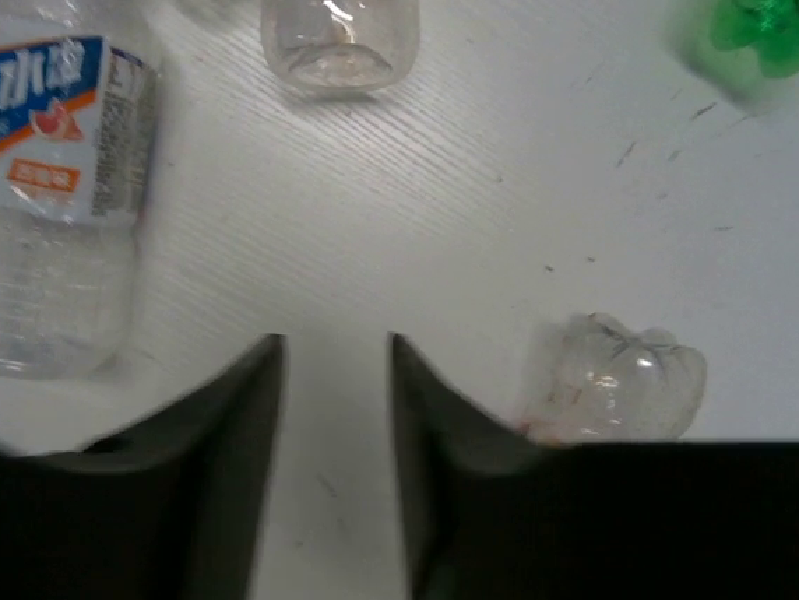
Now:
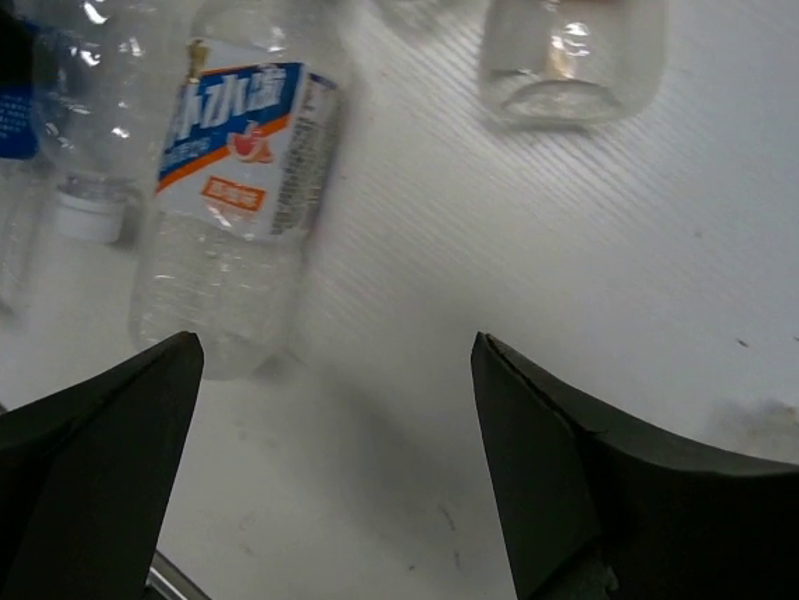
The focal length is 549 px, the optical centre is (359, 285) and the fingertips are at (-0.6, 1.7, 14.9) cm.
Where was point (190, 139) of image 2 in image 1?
out of view
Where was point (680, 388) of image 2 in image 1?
[506, 317]
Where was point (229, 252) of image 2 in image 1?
[47, 239]
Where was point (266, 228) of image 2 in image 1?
[86, 210]
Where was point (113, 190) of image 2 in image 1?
out of view
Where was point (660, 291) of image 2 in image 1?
[478, 234]
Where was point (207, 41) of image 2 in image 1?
out of view
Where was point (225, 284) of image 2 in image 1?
[47, 275]
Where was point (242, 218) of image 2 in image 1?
[57, 201]
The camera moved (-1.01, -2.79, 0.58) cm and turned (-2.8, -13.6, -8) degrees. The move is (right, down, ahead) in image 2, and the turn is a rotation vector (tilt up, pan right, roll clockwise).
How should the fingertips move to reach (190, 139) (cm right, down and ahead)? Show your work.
Match in image 1: out of view, so can't triangulate
Depth ~ 21.7 cm
Right of the camera = (x - centre x) * depth / focal length = (190 - 359) * 21.7 / 549 = -6.7 cm
Down from the camera = (y - centre y) * depth / focal length = (139 - 285) * 21.7 / 549 = -5.8 cm
Offset = (right, down, depth) - fingertips = (-6.7, -5.8, 21.7) - (-0.6, 1.7, 14.9) = (-6.1, -7.5, 6.8) cm
Between the fingers? no
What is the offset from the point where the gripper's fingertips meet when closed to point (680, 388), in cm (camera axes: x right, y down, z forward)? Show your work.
Match in image 1: (506, 317)
Lens distortion: small
Corrected for the turn = (506, 317) rotated by (2.8, 13.6, 8) degrees = (652, 324)
Parallax in y = 324 - 388 = -64 px
Pixels from centre = 324 - 285 = 39 px
Depth = (focal length * move down - pixels from centre * move ahead) / parallax = (549 * (-2.79) - 39 * 0.58) / (-64) = (-1531.71 - 22.62) / (-64) = -1554.33 / (-64) = 24.3 cm
Right of the camera ~ 14.5 cm
Down from the camera ~ 4.6 cm
Offset = (right, down, depth) - fingertips = (14.5, 4.6, 24.3) - (-0.6, 1.7, 14.9) = (15.1, 2.9, 9.4) cm
Between the fingers? no
